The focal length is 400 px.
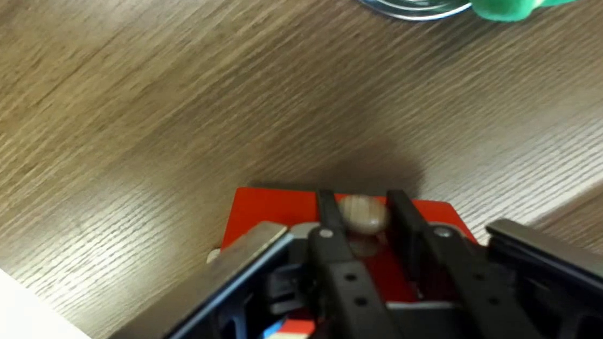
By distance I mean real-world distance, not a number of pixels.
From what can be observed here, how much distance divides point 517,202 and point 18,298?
30.6cm

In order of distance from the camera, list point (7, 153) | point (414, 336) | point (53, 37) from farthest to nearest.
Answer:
point (7, 153) > point (53, 37) > point (414, 336)

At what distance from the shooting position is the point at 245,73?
19.4 centimetres

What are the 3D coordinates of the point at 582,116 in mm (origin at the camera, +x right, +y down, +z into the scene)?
(146, -27, 206)

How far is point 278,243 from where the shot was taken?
0.121 metres

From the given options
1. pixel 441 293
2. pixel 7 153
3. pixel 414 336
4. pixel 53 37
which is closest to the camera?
pixel 414 336

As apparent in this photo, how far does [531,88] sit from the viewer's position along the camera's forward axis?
0.200m

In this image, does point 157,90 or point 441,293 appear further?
point 157,90

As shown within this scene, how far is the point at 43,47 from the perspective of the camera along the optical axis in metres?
0.187

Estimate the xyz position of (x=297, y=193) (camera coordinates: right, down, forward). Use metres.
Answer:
(-0.002, 0.013, 0.203)

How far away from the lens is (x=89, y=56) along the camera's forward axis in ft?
0.621

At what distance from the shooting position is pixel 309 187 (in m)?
0.219

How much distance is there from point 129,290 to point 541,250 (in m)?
0.226

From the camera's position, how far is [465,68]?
0.640ft

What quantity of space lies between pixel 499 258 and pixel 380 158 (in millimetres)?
96

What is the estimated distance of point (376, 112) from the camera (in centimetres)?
20.3

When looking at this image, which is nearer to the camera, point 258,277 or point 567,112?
point 258,277

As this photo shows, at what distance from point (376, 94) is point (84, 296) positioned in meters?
0.214

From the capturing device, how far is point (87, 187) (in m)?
0.216

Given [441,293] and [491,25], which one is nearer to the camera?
[441,293]

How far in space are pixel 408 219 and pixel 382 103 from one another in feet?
0.257

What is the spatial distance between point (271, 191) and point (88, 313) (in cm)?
15.3

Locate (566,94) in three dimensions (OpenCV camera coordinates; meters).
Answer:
(0.134, -0.038, 0.201)
